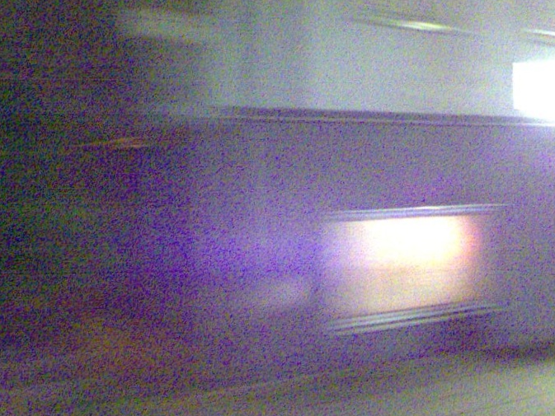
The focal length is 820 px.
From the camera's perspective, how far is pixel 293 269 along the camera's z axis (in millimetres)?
5810

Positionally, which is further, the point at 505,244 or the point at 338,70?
the point at 505,244

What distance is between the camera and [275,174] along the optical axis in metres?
5.73

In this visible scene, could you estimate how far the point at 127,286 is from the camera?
23.5 ft

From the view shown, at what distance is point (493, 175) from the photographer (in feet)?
21.6

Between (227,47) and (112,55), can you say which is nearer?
(227,47)

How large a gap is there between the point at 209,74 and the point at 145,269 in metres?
1.67

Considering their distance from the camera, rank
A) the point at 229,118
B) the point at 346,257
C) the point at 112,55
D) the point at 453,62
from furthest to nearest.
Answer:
the point at 112,55 > the point at 453,62 > the point at 346,257 > the point at 229,118

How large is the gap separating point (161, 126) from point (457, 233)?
97.2 inches

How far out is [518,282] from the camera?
6693 millimetres

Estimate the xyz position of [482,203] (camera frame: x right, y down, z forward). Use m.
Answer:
(1.70, -0.03, 6.69)

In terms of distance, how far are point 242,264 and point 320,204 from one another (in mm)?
688

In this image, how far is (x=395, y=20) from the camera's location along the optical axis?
6.27 meters

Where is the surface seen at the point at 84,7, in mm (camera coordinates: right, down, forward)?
(-1735, -1799, 8092)

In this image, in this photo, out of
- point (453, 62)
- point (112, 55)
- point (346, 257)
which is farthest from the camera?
point (112, 55)

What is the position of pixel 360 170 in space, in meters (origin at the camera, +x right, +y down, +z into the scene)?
(0.60, -0.26, 6.01)

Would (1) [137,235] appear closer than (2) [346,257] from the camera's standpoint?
No

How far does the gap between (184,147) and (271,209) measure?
695 mm

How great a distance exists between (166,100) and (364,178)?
5.66 ft

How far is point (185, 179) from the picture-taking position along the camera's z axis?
18.5 feet

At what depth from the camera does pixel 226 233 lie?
18.6ft

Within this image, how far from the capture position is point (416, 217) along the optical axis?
637cm

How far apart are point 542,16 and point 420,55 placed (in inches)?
55.1
